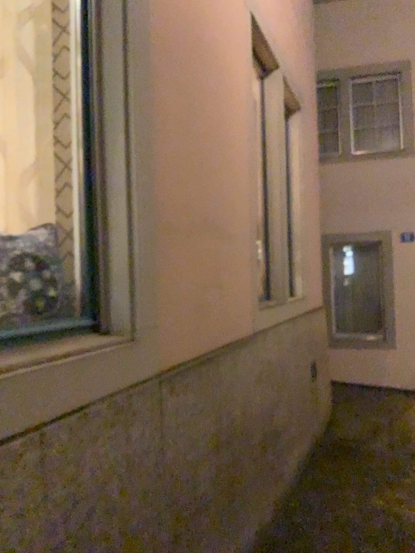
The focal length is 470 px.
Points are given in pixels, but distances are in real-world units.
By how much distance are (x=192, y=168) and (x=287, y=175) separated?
7.66ft

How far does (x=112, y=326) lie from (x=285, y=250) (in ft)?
9.09

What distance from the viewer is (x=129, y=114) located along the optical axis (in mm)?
1625

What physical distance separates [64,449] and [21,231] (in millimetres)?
870

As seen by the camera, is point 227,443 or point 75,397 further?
point 227,443

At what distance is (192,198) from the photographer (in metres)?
2.14

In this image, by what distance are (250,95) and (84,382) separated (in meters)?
2.54

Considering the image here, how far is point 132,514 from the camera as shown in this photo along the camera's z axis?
146 cm

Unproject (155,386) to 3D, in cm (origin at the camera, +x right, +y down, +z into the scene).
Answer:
(-18, 42, 169)

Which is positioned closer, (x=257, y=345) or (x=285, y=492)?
(x=257, y=345)

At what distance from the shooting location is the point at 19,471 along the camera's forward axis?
3.39 ft

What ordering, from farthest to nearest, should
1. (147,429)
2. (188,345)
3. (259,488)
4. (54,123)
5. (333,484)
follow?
(333,484) > (259,488) > (188,345) > (54,123) > (147,429)

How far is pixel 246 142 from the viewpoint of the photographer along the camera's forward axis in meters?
3.07

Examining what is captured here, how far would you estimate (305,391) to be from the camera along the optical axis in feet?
15.4

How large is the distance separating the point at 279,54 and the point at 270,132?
890mm

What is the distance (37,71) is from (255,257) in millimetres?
1818

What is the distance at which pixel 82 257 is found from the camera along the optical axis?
1601 millimetres

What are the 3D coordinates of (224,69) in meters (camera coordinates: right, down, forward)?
(0.10, -1.15, 2.65)

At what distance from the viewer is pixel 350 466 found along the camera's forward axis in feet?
13.7

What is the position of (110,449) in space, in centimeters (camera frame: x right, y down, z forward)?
(-28, 53, 137)

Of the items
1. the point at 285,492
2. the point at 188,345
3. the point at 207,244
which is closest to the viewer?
the point at 188,345

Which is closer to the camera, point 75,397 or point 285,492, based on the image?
point 75,397

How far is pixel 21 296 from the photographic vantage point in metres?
1.39
